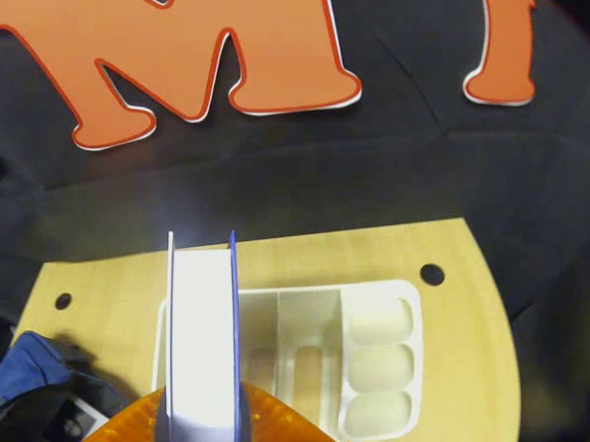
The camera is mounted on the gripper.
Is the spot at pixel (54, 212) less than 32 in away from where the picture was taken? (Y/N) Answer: Y
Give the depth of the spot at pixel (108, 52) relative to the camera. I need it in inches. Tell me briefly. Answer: From the viewpoint of this photo, the spot at pixel (108, 52) is 9.5 in away.
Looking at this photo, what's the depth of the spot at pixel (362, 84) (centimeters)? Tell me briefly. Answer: The distance between the lens and the spot at pixel (362, 84) is 33.1 cm.
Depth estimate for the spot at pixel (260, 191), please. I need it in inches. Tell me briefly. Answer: The spot at pixel (260, 191) has a depth from the camera of 19.1 in.
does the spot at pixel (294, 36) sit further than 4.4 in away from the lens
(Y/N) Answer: Y
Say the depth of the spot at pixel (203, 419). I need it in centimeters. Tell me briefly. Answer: Measured from the camera, the spot at pixel (203, 419) is 10.4 cm away.
